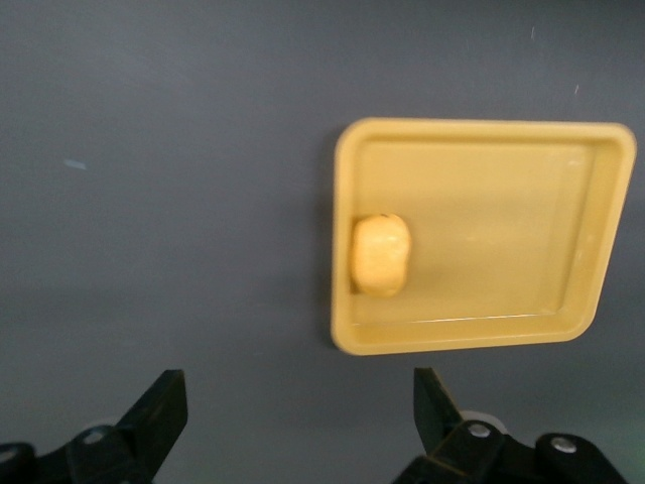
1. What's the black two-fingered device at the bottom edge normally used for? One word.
Gripping
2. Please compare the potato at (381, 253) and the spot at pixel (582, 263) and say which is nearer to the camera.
the potato at (381, 253)
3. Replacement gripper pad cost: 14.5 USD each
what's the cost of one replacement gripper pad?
One replacement gripper pad costs 14.5 USD.
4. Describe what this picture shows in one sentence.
A yellow tray with a small, rounded yellow-orange object in it sits on a dark grey surface, with two black gripper fingers at the bottom edge.
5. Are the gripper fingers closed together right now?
No, they're wide apart.
